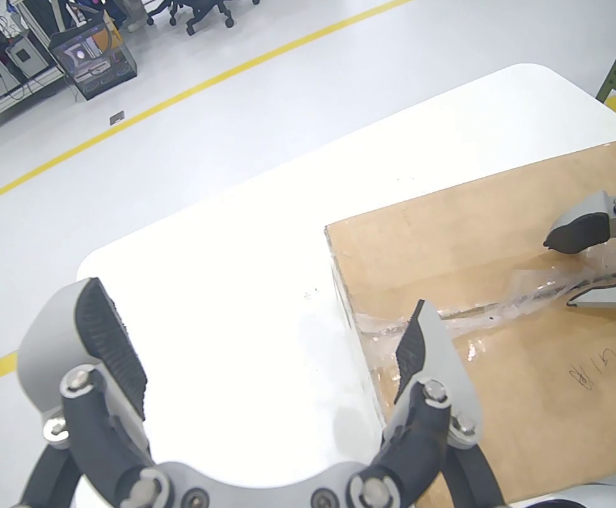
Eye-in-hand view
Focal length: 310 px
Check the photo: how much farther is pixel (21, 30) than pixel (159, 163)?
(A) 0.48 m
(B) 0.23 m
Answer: A
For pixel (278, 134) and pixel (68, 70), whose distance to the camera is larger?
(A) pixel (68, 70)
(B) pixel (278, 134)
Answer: A
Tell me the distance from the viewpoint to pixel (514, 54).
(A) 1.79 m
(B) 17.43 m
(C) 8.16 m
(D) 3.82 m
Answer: A
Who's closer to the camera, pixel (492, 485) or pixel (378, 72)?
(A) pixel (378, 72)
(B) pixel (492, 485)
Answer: B
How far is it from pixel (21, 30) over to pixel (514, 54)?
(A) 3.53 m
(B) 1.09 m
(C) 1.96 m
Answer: A
